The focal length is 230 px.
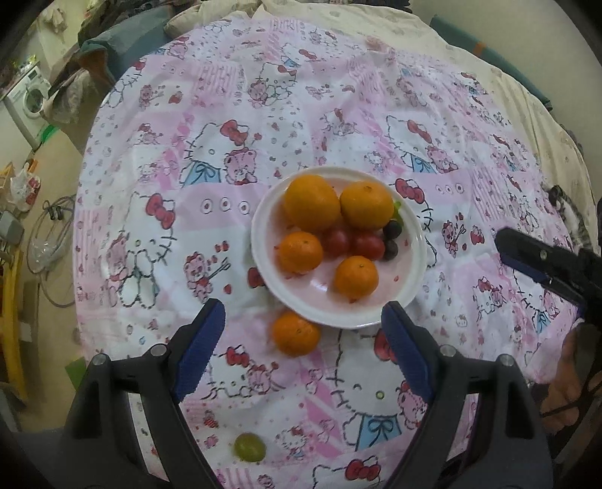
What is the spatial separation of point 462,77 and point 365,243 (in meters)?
0.792

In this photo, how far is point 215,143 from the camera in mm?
289

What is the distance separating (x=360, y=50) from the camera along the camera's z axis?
19.24 inches

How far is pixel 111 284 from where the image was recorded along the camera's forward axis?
0.624 feet

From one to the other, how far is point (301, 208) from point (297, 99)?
0.235m

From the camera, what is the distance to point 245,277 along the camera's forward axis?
229mm

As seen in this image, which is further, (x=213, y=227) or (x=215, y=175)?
(x=215, y=175)

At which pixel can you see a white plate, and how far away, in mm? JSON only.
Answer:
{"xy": [416, 241], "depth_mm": 254}

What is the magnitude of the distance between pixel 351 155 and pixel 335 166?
0.153 feet

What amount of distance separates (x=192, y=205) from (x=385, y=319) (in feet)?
0.761

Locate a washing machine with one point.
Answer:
[26, 102]

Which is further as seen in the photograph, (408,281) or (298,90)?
(298,90)

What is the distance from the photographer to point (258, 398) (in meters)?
0.181

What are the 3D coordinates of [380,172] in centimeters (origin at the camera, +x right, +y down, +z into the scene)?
(11.1, -9.8, 30.6)

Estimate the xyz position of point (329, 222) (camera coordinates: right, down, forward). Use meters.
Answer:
(0.028, -0.020, 0.241)

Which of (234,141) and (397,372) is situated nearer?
(397,372)

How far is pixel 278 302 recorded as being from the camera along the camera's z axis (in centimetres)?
22.5

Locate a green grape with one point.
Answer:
(248, 447)

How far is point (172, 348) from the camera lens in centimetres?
7.0

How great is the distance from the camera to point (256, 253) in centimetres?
22.3
